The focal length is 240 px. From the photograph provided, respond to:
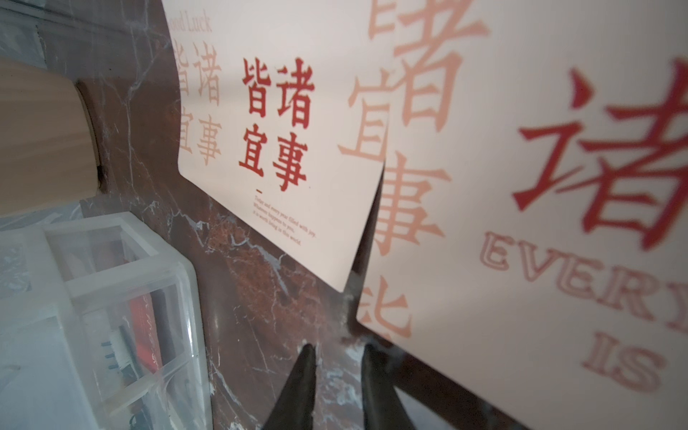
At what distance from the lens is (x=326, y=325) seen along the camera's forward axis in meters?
0.109

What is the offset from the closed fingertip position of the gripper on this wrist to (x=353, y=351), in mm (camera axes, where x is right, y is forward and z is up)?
(7, 6, -2)

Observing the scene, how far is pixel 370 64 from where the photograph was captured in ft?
0.233

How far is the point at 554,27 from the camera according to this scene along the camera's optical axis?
0.047 meters

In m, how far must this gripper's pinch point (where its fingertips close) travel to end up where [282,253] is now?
0.049

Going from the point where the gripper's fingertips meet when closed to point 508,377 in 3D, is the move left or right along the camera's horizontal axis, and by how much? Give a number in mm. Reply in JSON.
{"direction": "right", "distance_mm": 46}

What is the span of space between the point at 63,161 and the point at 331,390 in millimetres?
392

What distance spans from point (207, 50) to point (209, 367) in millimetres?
227

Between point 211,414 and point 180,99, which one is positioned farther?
point 211,414

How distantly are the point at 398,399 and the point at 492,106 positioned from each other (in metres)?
0.075

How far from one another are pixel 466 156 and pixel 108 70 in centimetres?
32.2

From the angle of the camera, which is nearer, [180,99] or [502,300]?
[502,300]

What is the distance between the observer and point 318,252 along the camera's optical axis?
96 mm

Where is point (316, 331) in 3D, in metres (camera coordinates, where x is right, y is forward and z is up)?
(-0.009, 0.114, -0.051)

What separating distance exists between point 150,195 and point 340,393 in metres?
0.227

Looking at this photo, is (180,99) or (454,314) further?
(180,99)

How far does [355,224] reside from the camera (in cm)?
8.5

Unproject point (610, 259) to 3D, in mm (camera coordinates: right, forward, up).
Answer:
(56, 49, -8)

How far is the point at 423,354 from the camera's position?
0.257 ft

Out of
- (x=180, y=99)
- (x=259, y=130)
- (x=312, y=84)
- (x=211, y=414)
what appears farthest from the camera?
(x=211, y=414)

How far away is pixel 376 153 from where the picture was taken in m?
0.077

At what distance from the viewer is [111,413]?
166 millimetres

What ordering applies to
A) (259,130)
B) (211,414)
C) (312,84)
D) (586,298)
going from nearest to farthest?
(586,298) → (312,84) → (259,130) → (211,414)

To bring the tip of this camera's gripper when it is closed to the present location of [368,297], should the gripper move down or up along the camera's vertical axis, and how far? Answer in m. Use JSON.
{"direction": "up", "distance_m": 0.024}

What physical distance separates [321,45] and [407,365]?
0.107 m

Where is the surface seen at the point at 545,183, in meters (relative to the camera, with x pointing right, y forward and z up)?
(0.046, 0.053, 0.007)

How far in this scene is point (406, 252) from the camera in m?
0.076
